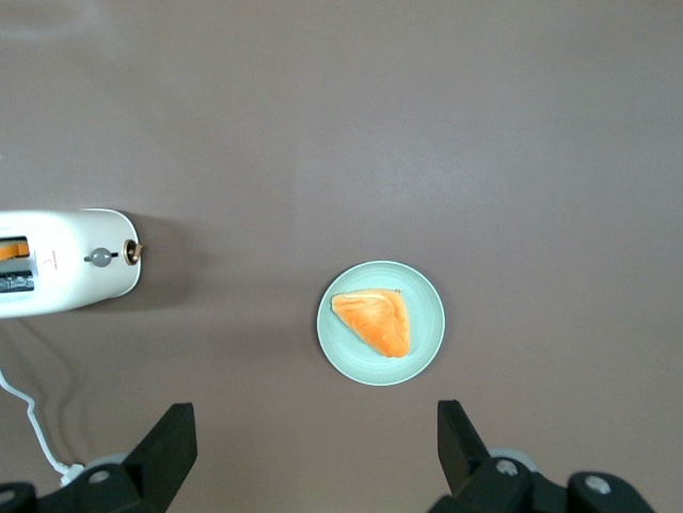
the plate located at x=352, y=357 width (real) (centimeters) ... 20.0
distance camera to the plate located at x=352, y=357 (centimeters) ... 65.6
